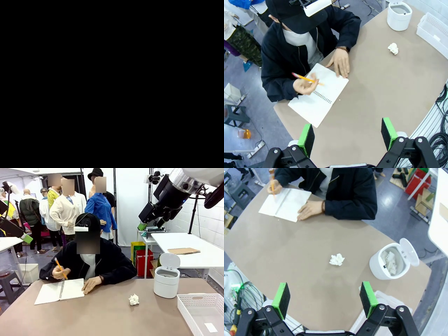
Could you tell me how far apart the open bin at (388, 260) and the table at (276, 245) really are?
Between the open bin at (388, 260) and the table at (276, 245), the distance is 54.4 cm.
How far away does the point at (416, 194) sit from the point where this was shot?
The distance from the camera to the point at (416, 194) is 162.4 cm.
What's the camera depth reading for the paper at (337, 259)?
The distance between the lens and the paper at (337, 259) is 58.8 cm.
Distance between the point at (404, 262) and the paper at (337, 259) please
The 3D distance between the point at (404, 262) and the paper at (337, 259) comes to 29.8 cm.
